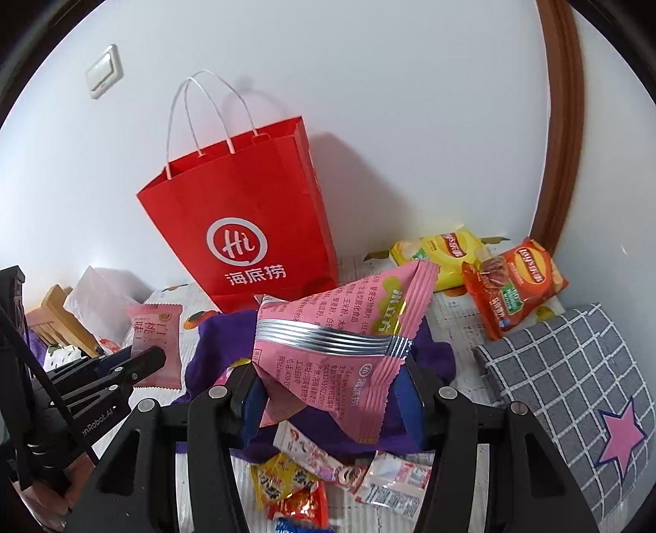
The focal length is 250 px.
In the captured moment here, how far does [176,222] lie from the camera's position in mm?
282

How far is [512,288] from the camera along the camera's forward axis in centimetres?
29.5

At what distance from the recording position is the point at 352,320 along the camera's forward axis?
0.09 meters

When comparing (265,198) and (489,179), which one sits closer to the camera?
(265,198)

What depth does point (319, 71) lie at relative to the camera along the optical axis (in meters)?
0.27

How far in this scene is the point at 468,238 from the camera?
393 millimetres

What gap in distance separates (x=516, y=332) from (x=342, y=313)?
0.31 metres

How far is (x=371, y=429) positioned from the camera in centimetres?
9.6

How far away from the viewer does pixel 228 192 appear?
26.0cm

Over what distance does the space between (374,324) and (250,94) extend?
37.0 centimetres

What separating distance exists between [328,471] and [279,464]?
4.6cm

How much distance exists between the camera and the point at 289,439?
0.18 meters

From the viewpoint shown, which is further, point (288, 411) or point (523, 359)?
point (523, 359)

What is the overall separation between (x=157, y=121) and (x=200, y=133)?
92 mm

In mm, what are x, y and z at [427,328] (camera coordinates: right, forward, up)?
(120, 302, -63)

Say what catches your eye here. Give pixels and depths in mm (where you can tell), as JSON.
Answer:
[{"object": "red bag", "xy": [242, 229], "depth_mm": 299}, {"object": "grey checked cushion", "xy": [574, 388]}, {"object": "purple cloth", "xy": [434, 348], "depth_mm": 268}, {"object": "puffy pink snack pouch", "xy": [340, 340], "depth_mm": 89}]

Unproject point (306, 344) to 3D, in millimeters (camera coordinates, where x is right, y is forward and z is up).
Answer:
(-10, 90, -24)

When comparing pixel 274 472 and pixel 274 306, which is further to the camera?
pixel 274 472
